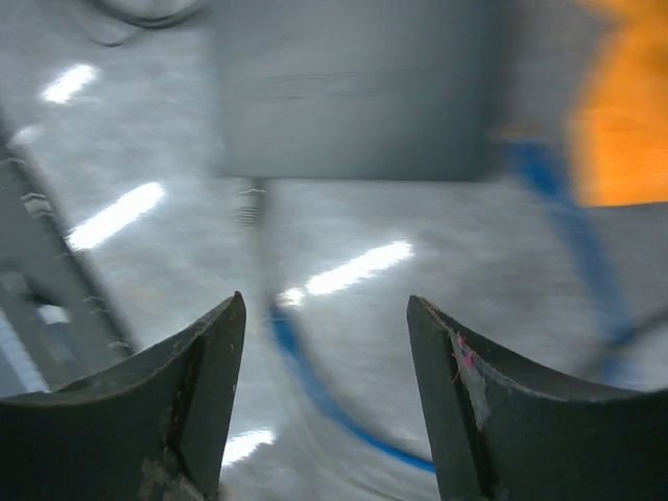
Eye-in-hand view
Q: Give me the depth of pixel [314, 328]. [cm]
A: Around 28.8 centimeters.
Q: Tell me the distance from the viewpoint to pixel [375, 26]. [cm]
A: It's about 20.5 centimeters away.
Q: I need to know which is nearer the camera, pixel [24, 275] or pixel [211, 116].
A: That would be pixel [211, 116].
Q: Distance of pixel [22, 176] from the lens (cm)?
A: Pixel [22, 176] sits about 33.0 centimeters away.
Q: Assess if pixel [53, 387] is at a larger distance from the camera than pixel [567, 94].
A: Yes.
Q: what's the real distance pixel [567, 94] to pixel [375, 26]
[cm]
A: About 10.5 centimeters, straight-line.
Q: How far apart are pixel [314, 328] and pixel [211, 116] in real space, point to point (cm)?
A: Around 16.0 centimeters.
